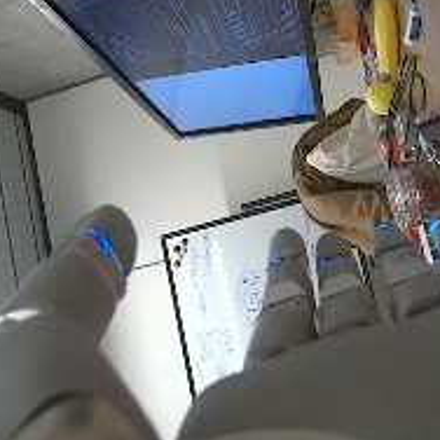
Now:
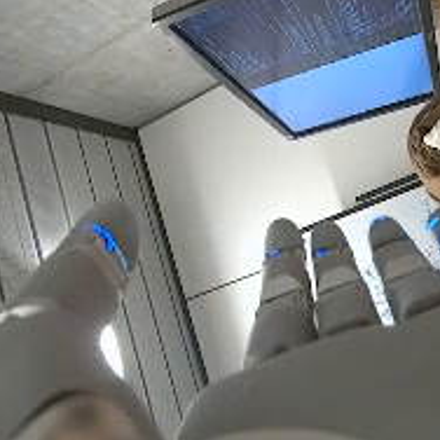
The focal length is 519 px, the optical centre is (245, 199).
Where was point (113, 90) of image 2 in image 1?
[0, 56]
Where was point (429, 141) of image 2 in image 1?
[310, 160]
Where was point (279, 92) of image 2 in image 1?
[165, 89]
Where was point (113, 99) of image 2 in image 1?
[0, 66]
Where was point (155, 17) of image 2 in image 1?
out of view
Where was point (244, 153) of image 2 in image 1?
[138, 145]
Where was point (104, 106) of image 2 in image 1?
out of view
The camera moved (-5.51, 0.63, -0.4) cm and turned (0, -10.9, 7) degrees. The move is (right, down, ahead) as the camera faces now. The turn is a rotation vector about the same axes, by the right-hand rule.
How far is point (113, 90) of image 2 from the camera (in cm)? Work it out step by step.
Same point in image 1: (0, 56)
Lens distortion: small, but non-square pixels can throw off triangulation
Estimated depth ≈ 221.4 cm
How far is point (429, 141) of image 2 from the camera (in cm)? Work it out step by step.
Same point in image 1: (310, 160)
Lens distortion: small, but non-square pixels can throw off triangulation
Estimated depth ≈ 130.2 cm
